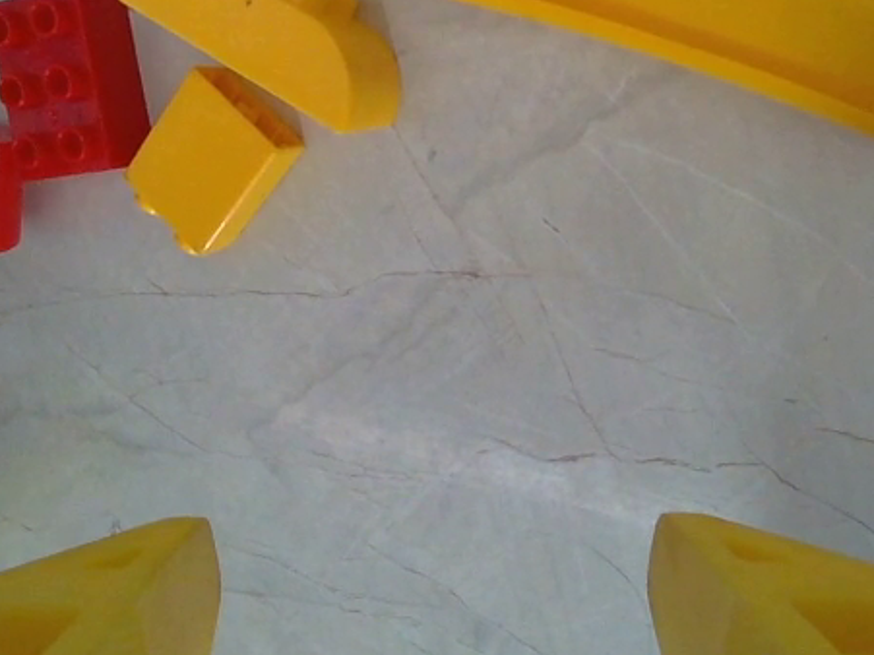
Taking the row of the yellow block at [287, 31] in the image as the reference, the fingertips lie below it.
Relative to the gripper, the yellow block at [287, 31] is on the left.
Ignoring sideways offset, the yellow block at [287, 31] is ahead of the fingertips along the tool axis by 100 mm.
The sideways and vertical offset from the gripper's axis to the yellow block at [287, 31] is 30 mm to the left and 46 mm up.
